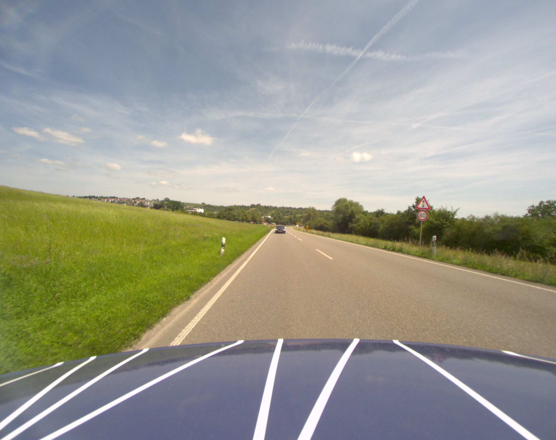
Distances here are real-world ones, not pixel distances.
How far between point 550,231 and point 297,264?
35.4 meters

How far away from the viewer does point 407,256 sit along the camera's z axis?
1093 centimetres

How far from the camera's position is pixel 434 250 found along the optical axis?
975 cm

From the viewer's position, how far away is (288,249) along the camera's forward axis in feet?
47.8

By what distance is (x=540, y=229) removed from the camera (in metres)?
26.1

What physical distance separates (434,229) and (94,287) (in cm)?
5035

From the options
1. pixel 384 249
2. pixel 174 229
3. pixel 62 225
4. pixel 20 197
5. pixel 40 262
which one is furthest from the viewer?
pixel 20 197

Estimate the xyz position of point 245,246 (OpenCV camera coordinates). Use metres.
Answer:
(-2.12, 1.73, 14.63)

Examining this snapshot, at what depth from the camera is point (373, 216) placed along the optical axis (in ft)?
228

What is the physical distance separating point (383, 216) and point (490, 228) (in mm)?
33206

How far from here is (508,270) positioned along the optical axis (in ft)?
20.1

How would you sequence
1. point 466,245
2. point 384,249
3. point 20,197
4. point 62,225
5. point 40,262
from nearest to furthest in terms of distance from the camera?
point 40,262, point 62,225, point 384,249, point 20,197, point 466,245

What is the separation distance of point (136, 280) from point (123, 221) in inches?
471

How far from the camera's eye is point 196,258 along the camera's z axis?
1048cm

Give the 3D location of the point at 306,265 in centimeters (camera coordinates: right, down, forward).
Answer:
(116, 184, 904)

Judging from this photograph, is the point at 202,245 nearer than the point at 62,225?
No

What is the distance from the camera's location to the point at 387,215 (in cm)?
6854

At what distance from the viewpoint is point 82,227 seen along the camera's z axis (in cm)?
1077

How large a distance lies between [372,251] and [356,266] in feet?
17.5

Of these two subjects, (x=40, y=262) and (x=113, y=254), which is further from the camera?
(x=113, y=254)

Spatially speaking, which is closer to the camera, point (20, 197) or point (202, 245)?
point (202, 245)

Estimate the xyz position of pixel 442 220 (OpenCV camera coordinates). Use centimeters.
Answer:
(3004, 4, 4061)

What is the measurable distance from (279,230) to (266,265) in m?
29.3
